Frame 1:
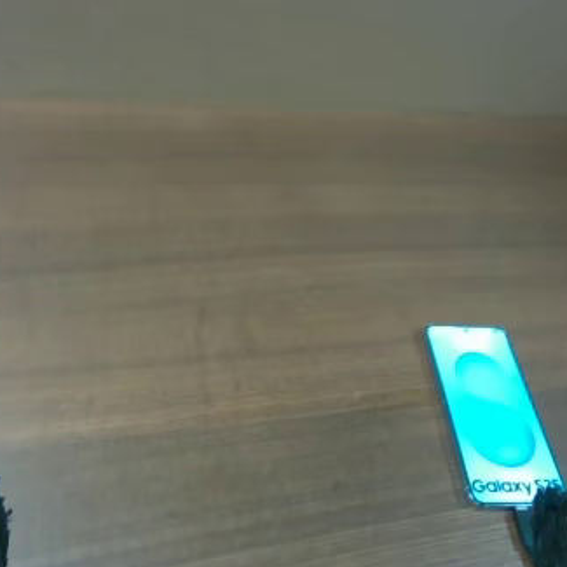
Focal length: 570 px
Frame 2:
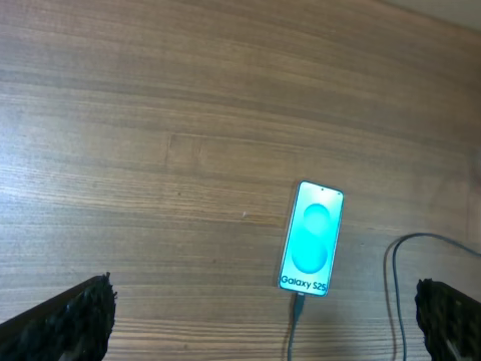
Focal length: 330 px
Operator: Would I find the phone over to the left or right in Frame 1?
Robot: right
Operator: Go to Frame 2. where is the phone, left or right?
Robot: right
